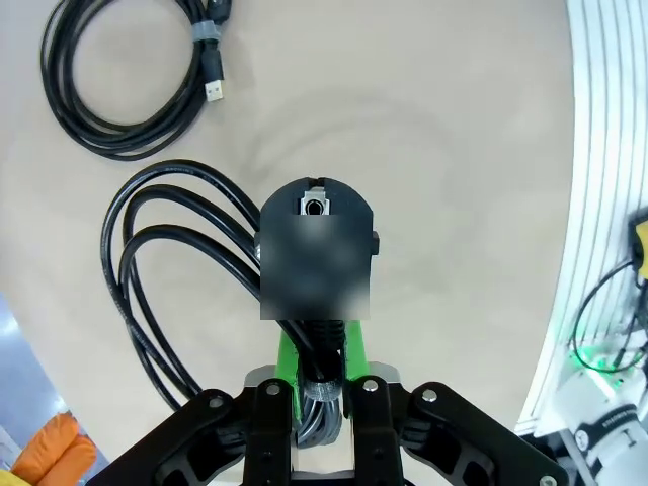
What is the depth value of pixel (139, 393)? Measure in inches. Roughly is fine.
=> 14 in
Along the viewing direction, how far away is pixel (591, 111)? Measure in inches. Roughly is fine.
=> 14 in
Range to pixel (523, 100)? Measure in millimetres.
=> 226 mm
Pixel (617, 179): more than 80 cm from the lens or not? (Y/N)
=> N
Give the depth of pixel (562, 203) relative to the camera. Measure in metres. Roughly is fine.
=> 0.26 m
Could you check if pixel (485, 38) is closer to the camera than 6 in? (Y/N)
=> N
